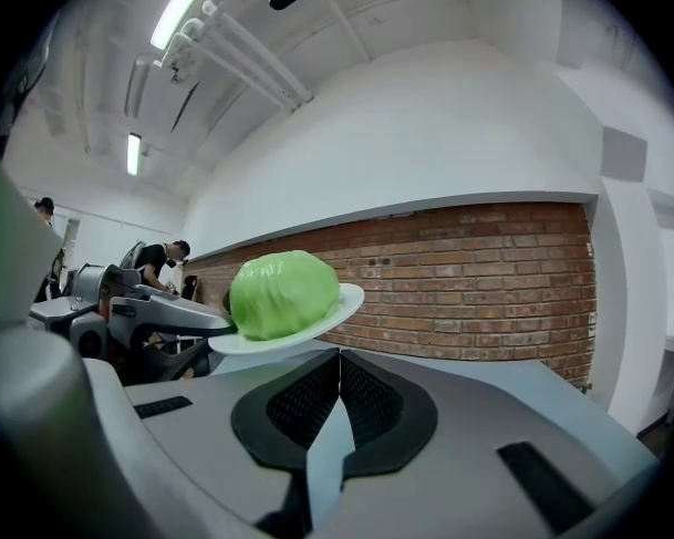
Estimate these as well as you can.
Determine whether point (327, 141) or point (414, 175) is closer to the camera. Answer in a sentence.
Point (414, 175) is nearer the lens.
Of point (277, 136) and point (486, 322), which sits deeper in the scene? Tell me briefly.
point (277, 136)
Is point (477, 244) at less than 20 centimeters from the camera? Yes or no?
No
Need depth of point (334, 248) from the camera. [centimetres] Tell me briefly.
Approximately 92.9 centimeters.
